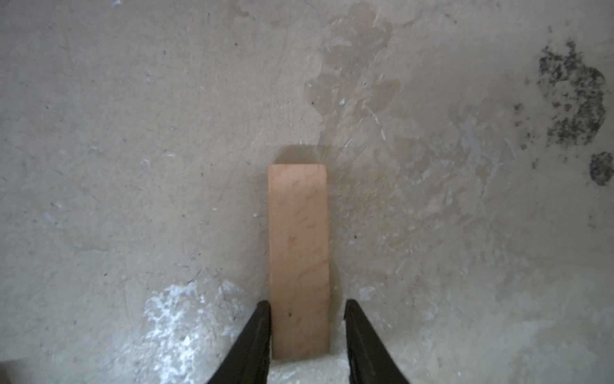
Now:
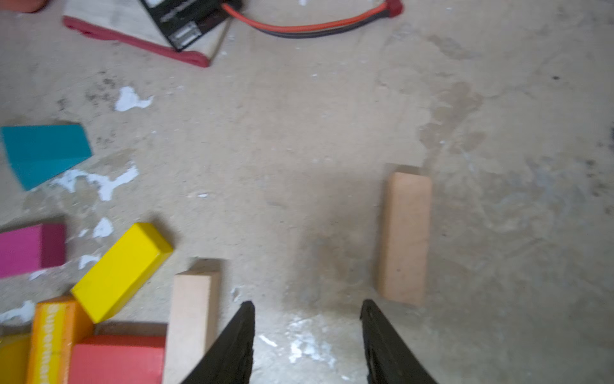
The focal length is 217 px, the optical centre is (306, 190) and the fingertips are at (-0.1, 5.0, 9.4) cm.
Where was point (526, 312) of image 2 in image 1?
[454, 306]
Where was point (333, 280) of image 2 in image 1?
[207, 339]
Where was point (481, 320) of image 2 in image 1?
[408, 331]
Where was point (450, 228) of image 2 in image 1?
[363, 225]
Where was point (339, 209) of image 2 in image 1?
[201, 232]
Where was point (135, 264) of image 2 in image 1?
out of view
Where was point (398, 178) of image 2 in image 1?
[276, 175]
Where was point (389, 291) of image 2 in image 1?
[282, 347]
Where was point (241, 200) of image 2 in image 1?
[19, 255]
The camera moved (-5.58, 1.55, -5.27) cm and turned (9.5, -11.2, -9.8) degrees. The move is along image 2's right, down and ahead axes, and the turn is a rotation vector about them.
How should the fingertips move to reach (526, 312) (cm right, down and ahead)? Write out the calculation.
Match in image 1: (454, 306)
Lens distortion: small
Without the rotation = (454, 306) rotated by (-9.5, 11.2, 9.8) degrees = (520, 423)
Disparity in y = 423 - 312 = 111 px
Pixels from centre = 423 - 190 = 233 px
Depth = (focal length * move down - pixels from centre * move ahead) / disparity = (217 * 1.55 - 233 * (-5.27)) / 111 = (336.35 - (-1227.91)) / 111 = 1564.26 / 111 = 14.1 cm
Right of the camera: about 14.4 cm
Down from the camera: about 7.4 cm
From the fingertips = (right, down, depth) - fingertips = (14.4, 7.4, 14.1) - (-0.1, 5.0, 9.4) = (14.5, 2.4, 4.7) cm
Between the fingers? no
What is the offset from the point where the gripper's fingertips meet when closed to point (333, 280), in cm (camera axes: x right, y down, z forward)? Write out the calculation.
Match in image 1: (207, 339)
Lens distortion: small
Without the rotation = (207, 339) rotated by (-9.5, 11.2, 9.8) degrees = (218, 366)
Disparity in x = 218 - 333 = -115 px
Pixels from centre = 218 - 306 = -88 px
Depth = (focal length * move right - pixels from centre * move ahead) / disparity = (217 * (-5.58) - (-88) * (-5.27)) / (-115) = (-1210.86 - 463.76) / (-115) = -1674.62 / (-115) = 14.6 cm
Right of the camera: about 1.8 cm
Down from the camera: about 5.6 cm
From the fingertips = (right, down, depth) - fingertips = (1.8, 5.6, 14.6) - (-0.1, 5.0, 9.4) = (1.9, 0.6, 5.2) cm
Between the fingers? no
